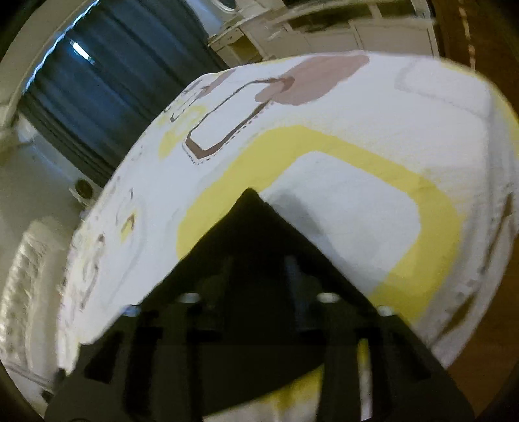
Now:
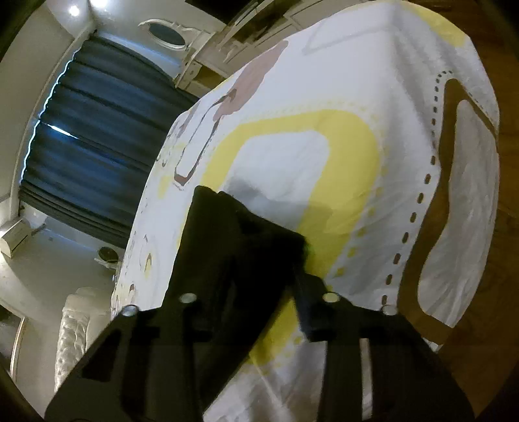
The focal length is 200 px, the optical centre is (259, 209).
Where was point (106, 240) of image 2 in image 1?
[86, 174]
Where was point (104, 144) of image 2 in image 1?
[117, 77]
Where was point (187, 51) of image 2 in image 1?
[234, 16]
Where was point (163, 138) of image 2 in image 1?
[178, 91]
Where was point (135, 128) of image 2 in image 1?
[152, 71]
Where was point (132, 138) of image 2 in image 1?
[146, 80]
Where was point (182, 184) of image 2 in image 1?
[198, 156]
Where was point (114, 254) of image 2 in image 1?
[90, 190]
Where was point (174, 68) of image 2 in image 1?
[214, 27]
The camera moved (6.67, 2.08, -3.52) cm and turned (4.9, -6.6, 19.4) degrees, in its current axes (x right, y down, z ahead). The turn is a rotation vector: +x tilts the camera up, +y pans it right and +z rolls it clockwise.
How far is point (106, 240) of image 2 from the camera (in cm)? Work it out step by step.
Match in image 1: (86, 174)
Lens distortion: too large to triangulate
Depth by eye ≈ 254.4 cm
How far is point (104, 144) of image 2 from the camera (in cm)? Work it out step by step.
Match in image 1: (117, 77)
Lens distortion: too large to triangulate
Depth by eye ≈ 218.1 cm
